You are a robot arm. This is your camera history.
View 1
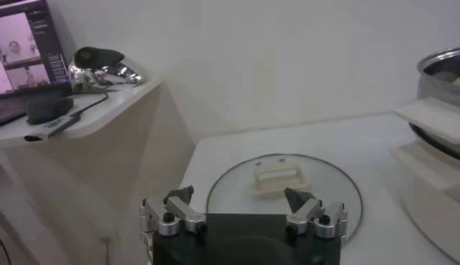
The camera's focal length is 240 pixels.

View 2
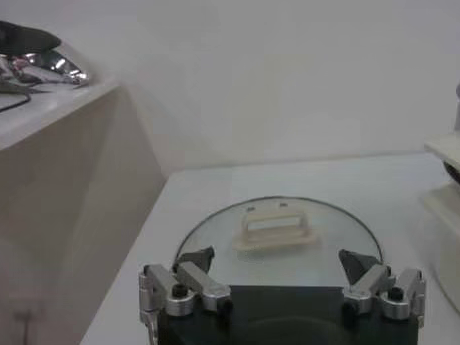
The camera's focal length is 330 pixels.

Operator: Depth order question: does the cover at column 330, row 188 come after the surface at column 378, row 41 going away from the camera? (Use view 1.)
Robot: no
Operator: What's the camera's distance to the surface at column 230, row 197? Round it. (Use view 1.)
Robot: Maybe 19 inches.
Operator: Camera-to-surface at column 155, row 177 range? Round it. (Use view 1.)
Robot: Around 33 inches.
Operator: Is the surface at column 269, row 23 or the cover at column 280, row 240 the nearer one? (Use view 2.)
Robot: That's the cover at column 280, row 240.
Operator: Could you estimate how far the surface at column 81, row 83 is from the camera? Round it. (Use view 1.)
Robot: The surface at column 81, row 83 sits about 24 inches away.
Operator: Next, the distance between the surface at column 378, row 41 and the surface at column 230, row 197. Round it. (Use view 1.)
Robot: I get 21 inches.
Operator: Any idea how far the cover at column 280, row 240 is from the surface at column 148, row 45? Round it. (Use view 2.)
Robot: About 17 inches, straight-line.
